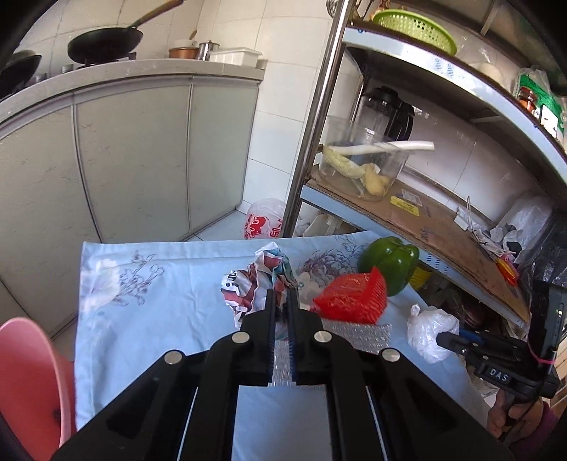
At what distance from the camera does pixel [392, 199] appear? 0.530 m
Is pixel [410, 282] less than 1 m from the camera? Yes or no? Yes
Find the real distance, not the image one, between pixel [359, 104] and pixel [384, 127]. 0.127 m
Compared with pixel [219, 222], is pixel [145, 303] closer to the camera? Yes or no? Yes
